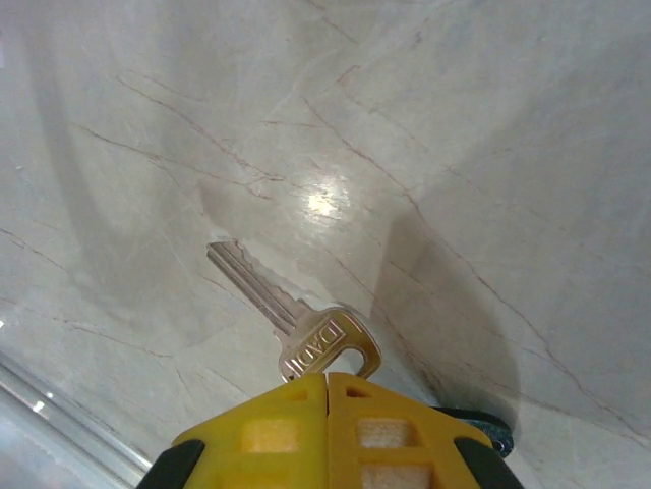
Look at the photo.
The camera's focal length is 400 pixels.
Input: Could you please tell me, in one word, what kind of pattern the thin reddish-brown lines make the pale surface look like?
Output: Marble
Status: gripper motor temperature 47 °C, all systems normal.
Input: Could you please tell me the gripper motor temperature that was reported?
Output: It is 47 °C.
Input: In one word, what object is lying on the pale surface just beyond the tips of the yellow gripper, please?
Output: Key
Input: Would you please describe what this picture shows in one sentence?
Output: A metal key lies on a pale, veined, shiny surface just in front of a yellow gripper, with a bright light reflection above it.
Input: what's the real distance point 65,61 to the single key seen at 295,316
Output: around 8.8 cm
